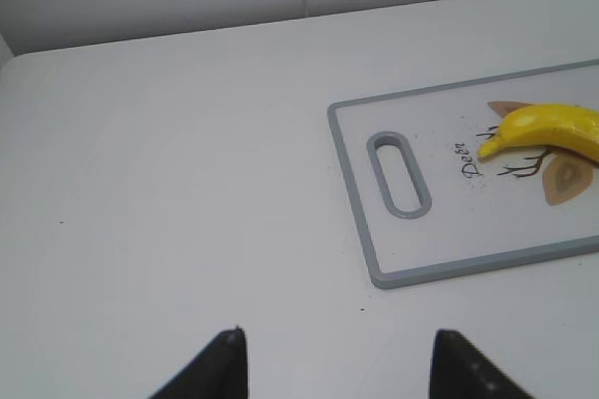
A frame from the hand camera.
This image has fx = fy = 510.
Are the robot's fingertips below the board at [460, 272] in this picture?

yes

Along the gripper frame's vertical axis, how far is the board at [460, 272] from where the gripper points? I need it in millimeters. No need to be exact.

down: 92

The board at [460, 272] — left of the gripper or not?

no

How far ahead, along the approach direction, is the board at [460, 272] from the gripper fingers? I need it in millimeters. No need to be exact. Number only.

257

